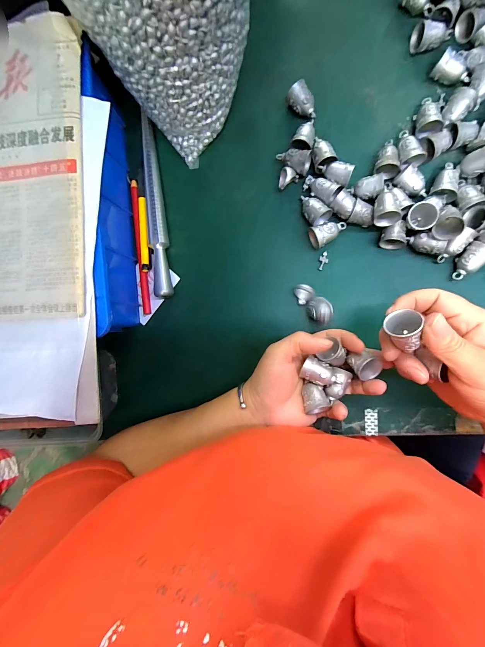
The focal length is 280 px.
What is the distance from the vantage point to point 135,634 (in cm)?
12.0

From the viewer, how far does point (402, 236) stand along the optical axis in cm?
28.6

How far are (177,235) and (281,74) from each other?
0.225 m

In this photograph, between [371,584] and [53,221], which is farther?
[53,221]

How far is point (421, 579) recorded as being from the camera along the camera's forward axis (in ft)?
0.502

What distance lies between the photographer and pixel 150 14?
0.218 meters

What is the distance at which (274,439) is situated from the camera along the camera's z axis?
0.230 metres

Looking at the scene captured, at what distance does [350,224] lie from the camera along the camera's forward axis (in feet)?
0.993

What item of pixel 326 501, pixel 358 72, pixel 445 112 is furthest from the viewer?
pixel 358 72

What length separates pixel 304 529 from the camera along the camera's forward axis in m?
0.168

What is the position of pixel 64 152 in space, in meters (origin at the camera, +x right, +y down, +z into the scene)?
(-0.159, -0.152, 0.253)

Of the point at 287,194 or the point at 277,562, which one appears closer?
the point at 277,562

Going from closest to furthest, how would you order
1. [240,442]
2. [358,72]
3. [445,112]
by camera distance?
[240,442], [445,112], [358,72]

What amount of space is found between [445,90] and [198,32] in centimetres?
25.7

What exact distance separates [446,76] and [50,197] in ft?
1.342

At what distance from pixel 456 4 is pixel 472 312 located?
1.054ft

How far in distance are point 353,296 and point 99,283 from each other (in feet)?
0.851

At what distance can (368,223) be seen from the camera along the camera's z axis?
0.297 m

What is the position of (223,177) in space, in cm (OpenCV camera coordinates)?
(-2.2, -17.3, 33.6)

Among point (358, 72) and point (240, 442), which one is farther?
point (358, 72)

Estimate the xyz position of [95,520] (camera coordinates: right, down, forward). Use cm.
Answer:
(-8.6, 11.5, 16.5)

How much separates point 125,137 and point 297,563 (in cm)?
44.4

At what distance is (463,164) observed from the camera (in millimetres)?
282
